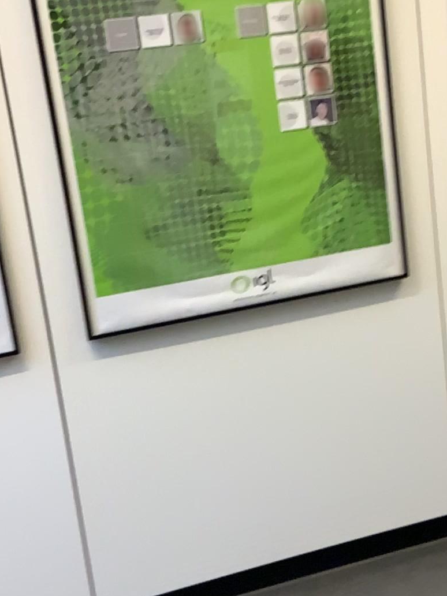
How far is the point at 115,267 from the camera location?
2383 millimetres

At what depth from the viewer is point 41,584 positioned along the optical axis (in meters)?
2.54

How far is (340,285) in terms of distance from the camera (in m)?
2.56

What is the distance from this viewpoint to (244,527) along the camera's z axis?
2658 mm

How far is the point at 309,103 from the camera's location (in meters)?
2.41

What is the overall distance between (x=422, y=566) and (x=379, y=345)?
65 cm

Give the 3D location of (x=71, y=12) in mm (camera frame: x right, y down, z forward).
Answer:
(-369, -695, 2227)

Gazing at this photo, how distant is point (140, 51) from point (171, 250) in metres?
0.51

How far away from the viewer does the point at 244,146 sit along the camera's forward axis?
2.40 meters

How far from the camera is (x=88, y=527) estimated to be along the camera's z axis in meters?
2.53

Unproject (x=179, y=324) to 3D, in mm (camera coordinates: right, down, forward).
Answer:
(-116, 69, 2474)

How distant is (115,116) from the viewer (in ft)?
7.55

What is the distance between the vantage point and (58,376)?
2.43 metres

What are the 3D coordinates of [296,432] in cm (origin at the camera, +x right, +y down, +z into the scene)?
(21, 38, 264)
